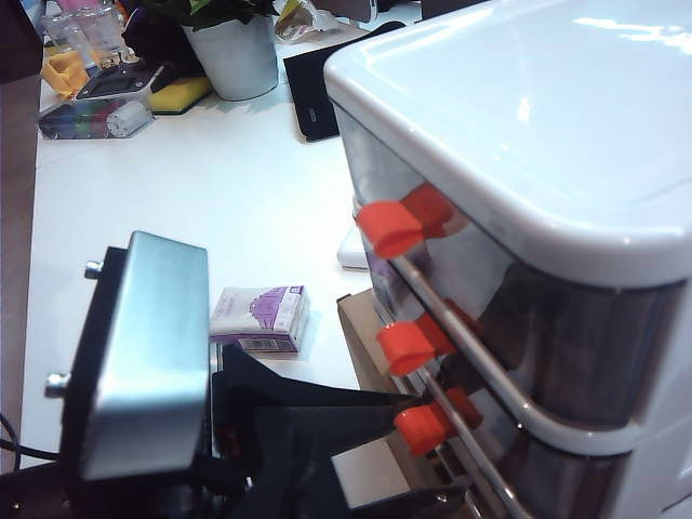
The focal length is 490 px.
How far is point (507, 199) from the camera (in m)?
0.09
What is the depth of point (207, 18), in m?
0.76
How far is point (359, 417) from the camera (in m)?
0.20
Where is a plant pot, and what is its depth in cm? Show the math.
Pixel: (236, 54)
Opposite edges: (203, 65), (274, 54)
Apparent size = √((274 - 203)² + (65 - 54)²) = 72 px
Actual size ≈ 12.7 cm
Depth = focal length · actual size / apparent size = 490 · 12.7 / 72 = 86.4 cm
